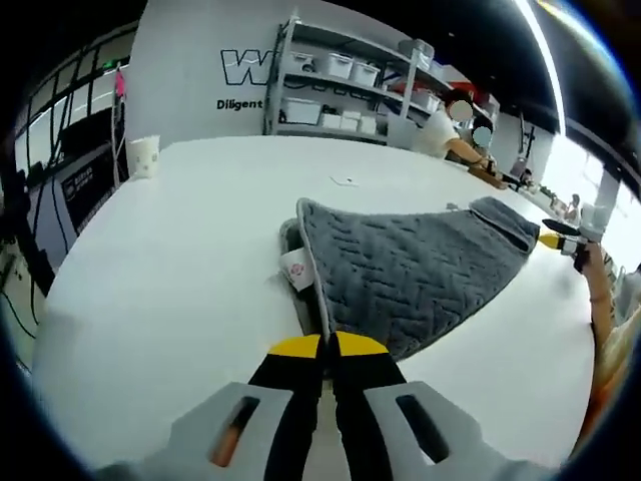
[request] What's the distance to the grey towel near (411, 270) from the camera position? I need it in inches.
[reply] I'd say 7.1 in.
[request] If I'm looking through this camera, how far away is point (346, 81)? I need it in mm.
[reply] The depth is 1657 mm.
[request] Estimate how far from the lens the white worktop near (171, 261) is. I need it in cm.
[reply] I'd estimate 16.4 cm.
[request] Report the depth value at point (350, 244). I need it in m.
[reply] Estimated at 0.197 m.
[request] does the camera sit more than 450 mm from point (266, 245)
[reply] no
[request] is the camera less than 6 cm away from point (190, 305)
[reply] no
